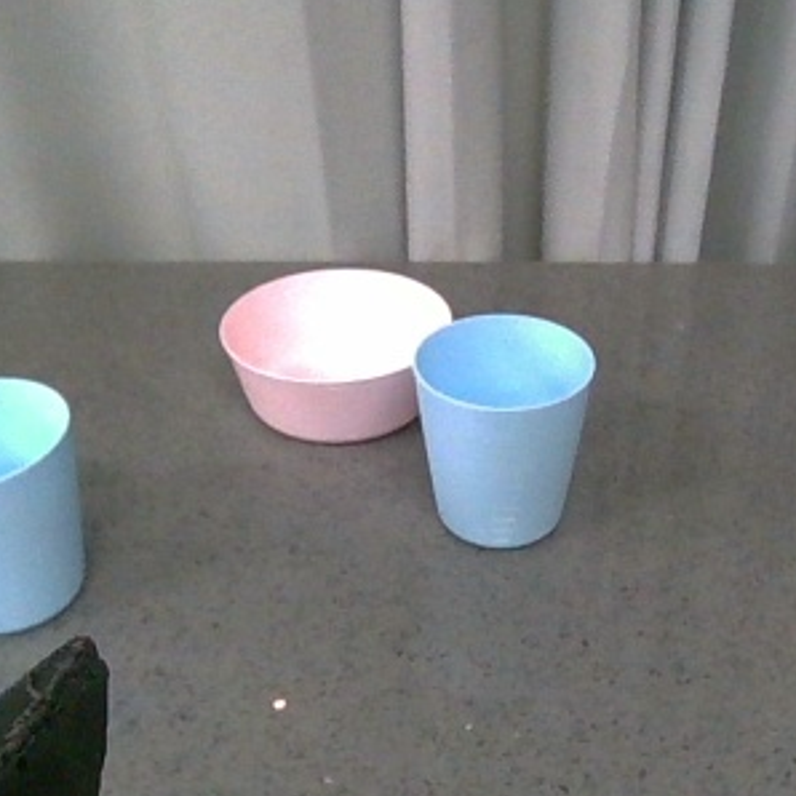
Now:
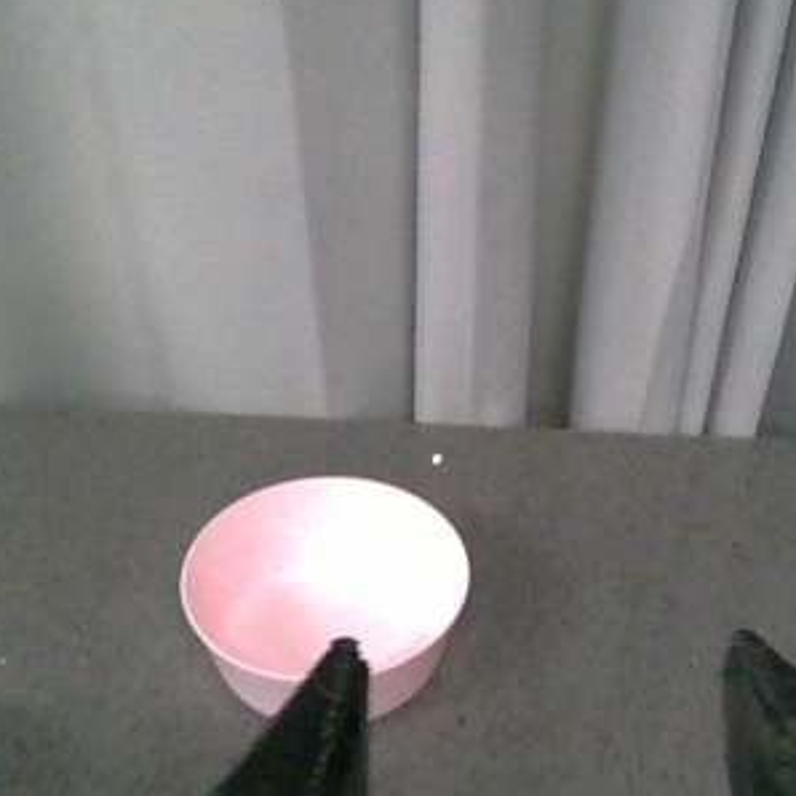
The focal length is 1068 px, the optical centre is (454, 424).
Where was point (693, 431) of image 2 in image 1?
[645, 259]
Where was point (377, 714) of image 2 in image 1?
[380, 433]
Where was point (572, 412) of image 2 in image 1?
[543, 250]
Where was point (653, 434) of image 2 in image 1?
[611, 260]
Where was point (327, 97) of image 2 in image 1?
out of view
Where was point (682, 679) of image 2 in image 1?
[630, 410]
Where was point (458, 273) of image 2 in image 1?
[438, 116]
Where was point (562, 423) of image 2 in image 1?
[534, 257]
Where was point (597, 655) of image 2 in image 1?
hidden
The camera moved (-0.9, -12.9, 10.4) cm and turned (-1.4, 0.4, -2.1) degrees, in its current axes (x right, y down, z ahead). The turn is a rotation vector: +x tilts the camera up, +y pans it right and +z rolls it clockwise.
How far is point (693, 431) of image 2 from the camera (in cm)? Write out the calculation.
Same point in image 1: (645, 259)
Lens distortion: small
Without the rotation = (645, 259) rotated by (1.4, -0.4, 2.1) degrees = (644, 239)
Shift in y = 239 − 431 = -192 px
Pixels from centre = 239 − 424 = -185 px
Depth = (focal length × move down − pixels from centre × move ahead) / shift = (1068 × (-12.9) − (-185) × 10.4) / (-192) = (-13777.2 − (-1924)) / (-192) = -11853.2 / (-192) = 61.7 cm
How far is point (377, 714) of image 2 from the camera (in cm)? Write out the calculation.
Same point in image 1: (380, 433)
Lens distortion: small
Without the rotation = (380, 433) rotated by (1.4, -0.4, 2.1) degrees = (373, 404)
Shift in y = 404 − 714 = -310 px
Pixels from centre = 404 − 424 = -20 px
Depth = (focal length × move down − pixels from centre × move ahead) / shift = (1068 × (-12.9) − (-20) × 10.4) / (-310) = (-13777.2 − (-208)) / (-310) = -13569.2 / (-310) = 43.8 cm
